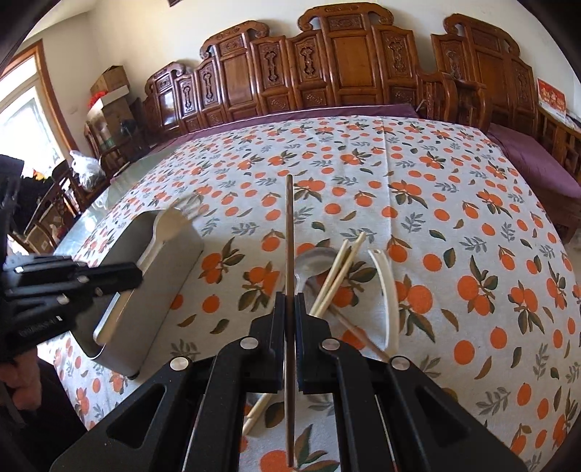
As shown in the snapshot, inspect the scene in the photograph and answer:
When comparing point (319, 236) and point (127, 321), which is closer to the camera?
point (127, 321)

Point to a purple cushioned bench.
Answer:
[537,167]

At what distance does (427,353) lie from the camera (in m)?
0.134

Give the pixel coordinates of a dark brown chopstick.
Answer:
[289,232]

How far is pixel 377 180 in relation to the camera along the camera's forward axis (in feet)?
0.962

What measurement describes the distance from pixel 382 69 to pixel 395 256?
1.148 meters

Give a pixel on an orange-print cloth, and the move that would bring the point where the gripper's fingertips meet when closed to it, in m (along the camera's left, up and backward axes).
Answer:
(453, 217), offset (-0.198, 0.070, -0.086)

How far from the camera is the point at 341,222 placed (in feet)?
0.820

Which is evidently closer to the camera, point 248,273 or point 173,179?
point 248,273

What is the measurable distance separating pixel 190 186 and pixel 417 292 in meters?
0.439

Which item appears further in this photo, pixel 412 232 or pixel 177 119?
pixel 177 119

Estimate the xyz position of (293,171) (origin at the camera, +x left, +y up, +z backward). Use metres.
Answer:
(-0.007, 0.123, -0.358)

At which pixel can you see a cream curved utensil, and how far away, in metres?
(386, 286), 0.175 metres

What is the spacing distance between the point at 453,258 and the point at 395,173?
0.168 meters

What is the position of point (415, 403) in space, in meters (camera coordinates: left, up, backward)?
(-0.037, -0.047, -0.046)

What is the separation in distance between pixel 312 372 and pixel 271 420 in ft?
0.347

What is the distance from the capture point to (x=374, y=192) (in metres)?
0.275

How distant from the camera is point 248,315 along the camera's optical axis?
19.6cm

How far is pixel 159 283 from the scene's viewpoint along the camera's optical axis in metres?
0.205

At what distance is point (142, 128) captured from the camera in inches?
60.11

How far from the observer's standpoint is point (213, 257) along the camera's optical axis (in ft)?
0.849
